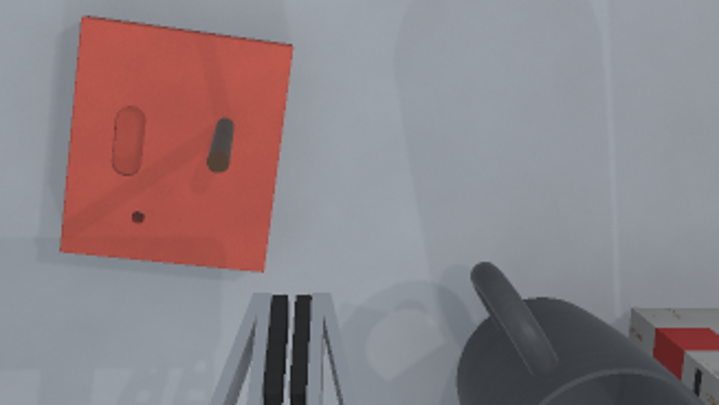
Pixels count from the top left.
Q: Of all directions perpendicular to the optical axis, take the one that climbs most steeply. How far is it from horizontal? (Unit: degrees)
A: About 15 degrees.
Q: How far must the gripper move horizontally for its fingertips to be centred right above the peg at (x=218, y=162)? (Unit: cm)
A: About 1.5 centimetres.
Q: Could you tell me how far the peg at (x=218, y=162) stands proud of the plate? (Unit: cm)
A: About 6.8 centimetres.
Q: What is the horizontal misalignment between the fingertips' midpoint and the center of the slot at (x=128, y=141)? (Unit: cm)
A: About 4.8 centimetres.
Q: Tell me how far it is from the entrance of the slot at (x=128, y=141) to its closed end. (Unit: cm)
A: About 0.4 centimetres.
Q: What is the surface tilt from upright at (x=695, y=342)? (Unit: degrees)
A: About 0 degrees.
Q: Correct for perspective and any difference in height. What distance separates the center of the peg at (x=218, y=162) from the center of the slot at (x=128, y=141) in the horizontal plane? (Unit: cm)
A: About 3.3 centimetres.
